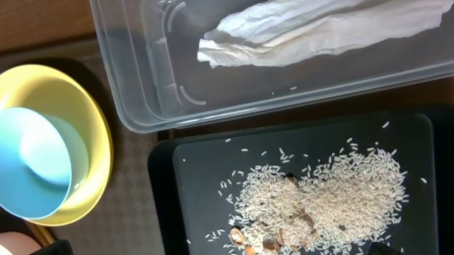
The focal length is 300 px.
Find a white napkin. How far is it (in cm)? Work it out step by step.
Position in the image: (289, 29)
Opposite edges: (206, 32), (426, 29)
Size in pixels = sqrt((426 - 206)^2 + (32 - 29)^2) = 220 px
True size ≈ 18.1 cm
Depth = focal length * true size / size in pixels = 300 * 18.1 / 220 = 24.7 cm
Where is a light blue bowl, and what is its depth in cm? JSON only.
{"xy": [33, 159], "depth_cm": 36.0}
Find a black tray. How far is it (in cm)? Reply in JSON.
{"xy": [429, 133], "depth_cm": 26.0}
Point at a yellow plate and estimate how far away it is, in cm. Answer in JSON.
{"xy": [33, 86], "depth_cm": 34.0}
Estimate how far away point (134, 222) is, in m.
0.346
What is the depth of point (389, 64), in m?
0.256
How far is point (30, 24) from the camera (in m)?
0.334
